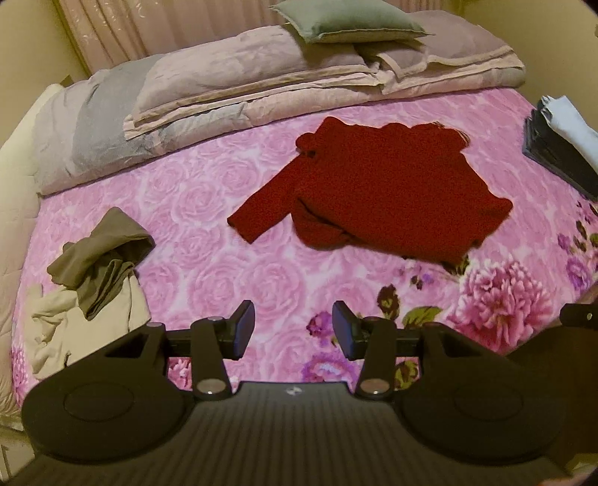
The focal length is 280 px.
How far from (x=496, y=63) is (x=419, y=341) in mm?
1255

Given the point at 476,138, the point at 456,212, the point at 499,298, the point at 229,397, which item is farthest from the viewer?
the point at 476,138

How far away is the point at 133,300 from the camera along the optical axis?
1.756 ft

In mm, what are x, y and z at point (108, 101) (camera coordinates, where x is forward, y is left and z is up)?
(744, 627, 498)

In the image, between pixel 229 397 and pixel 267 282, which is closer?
pixel 229 397

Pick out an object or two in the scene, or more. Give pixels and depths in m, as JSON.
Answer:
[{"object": "pink floral bedspread", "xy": [209, 239], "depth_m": 0.609}, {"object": "dark red sweater", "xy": [378, 190], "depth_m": 0.580}, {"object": "green pillow", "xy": [347, 18], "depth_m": 0.604}]

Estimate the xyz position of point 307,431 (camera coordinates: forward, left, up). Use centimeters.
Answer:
(5.3, -0.4, -4.2)

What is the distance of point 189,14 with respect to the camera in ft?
3.894

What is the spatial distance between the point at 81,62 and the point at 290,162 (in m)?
1.715

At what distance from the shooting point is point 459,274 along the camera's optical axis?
0.486 m

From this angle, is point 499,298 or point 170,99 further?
point 170,99

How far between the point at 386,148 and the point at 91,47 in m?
1.837

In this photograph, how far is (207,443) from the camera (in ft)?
0.158

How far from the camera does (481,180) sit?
0.571m

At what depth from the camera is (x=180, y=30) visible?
4.127ft

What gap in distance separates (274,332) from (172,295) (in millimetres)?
230

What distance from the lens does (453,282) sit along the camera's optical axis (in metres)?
0.481

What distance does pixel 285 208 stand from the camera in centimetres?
62.0
